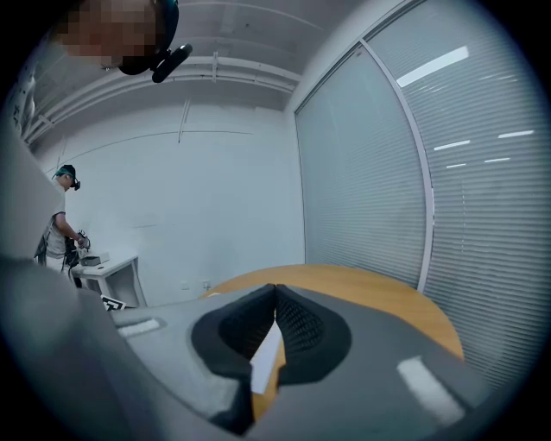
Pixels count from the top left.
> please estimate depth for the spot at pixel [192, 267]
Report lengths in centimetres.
125.6 cm
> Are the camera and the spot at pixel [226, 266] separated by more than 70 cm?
yes
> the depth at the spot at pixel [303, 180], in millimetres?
1380 mm
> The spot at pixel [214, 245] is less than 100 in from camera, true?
yes
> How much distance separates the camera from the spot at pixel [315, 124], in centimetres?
109.4 cm
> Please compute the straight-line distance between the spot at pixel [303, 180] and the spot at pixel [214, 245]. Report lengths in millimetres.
1215 mm
